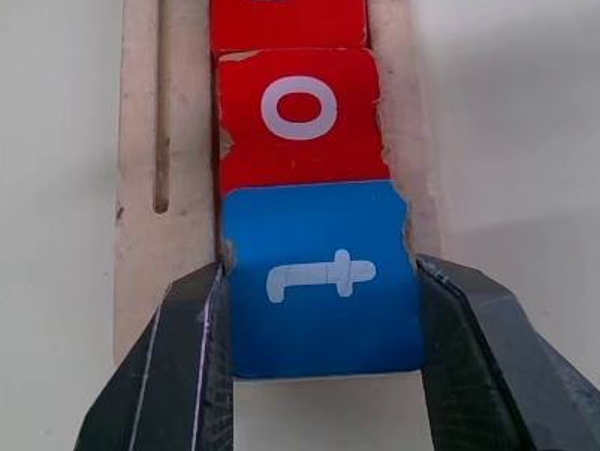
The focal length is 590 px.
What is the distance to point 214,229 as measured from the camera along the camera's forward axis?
0.111 metres

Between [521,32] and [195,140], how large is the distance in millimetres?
73

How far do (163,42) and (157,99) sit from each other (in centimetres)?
1.3

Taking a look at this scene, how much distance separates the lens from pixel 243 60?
0.114 metres

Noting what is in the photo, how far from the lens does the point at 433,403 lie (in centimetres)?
8.7

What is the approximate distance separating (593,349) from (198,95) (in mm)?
89

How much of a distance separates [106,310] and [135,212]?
1.9 centimetres

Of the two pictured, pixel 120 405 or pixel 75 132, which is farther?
pixel 75 132

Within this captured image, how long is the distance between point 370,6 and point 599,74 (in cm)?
5.0

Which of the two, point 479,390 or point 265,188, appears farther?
point 265,188

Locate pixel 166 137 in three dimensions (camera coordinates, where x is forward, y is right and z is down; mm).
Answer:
(115, -26, -17)

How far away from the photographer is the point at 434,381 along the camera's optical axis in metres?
0.086

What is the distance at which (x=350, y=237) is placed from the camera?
0.097 m

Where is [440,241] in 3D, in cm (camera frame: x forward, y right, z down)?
(11.3, 2.7, 0.3)

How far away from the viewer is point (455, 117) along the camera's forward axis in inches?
4.76

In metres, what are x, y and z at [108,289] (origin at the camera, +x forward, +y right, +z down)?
(0.108, -0.036, 0.012)

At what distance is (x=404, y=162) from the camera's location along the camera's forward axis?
0.384ft

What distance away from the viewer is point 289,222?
0.098 meters

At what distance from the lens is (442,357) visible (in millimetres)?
83

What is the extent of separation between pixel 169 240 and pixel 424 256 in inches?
1.82
